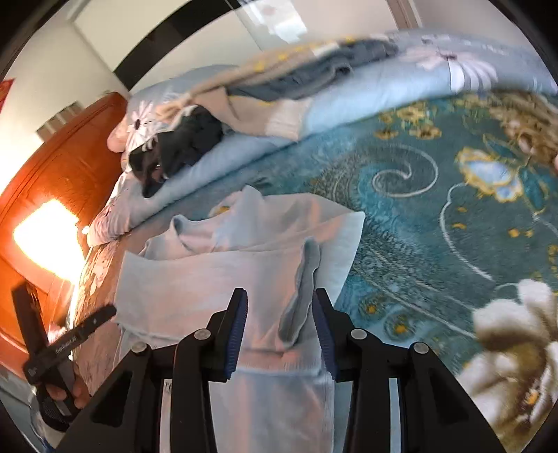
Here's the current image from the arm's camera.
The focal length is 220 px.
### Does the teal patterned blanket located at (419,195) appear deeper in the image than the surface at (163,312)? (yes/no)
No

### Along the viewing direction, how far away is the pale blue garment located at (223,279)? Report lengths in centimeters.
It's about 20.4cm away.

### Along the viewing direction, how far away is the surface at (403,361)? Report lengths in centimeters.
6.4cm, roughly.

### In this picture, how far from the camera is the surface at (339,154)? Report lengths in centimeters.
The surface at (339,154) sits about 24.4cm away.

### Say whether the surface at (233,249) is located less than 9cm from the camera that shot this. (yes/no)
No

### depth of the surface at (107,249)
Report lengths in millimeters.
Looks like 552mm.

